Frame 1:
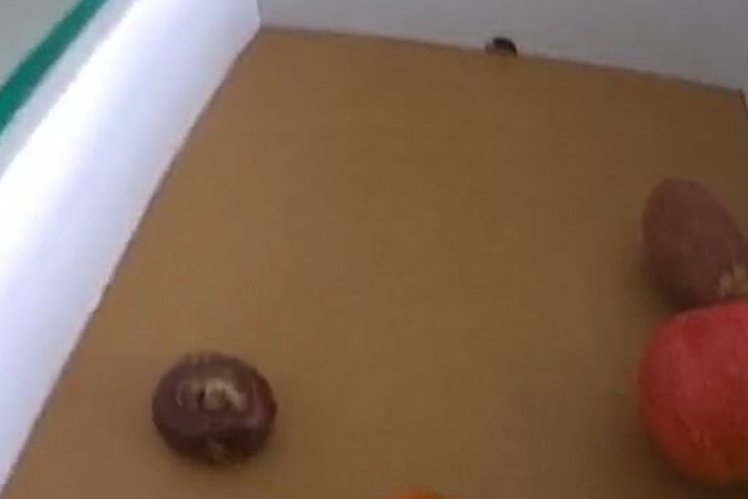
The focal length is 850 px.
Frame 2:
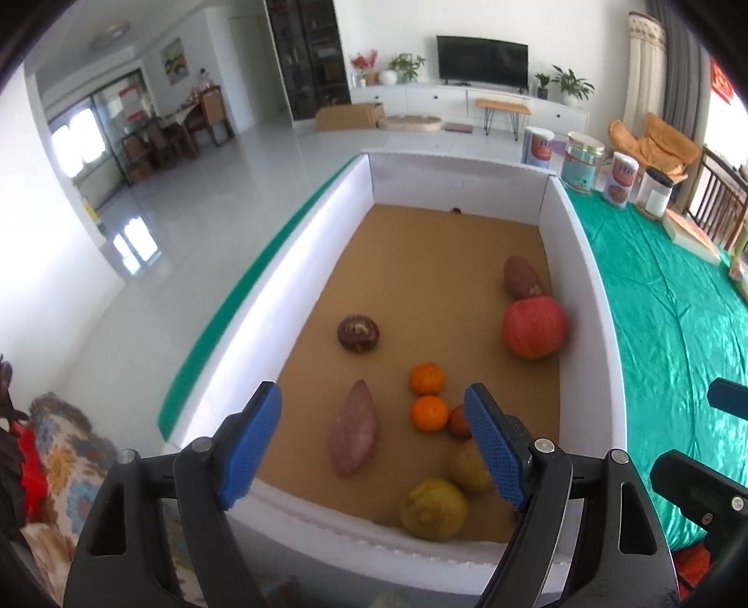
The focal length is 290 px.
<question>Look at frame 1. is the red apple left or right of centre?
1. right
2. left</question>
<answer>1. right</answer>
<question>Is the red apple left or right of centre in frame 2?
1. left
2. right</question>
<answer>2. right</answer>
